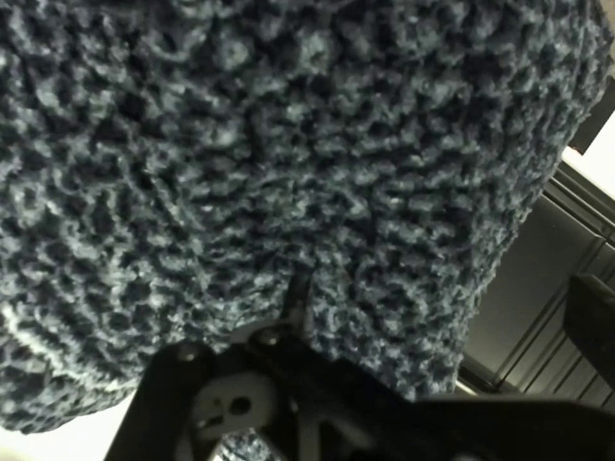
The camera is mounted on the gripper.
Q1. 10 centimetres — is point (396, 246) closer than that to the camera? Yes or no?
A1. no

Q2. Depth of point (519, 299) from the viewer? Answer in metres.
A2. about 0.256 metres

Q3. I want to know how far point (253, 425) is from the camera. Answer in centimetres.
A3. about 12.0 centimetres

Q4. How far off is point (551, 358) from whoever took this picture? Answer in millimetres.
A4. about 256 millimetres

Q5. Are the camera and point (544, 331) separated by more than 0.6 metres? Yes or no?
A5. no

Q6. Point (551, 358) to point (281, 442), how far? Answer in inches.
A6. about 8.1 inches

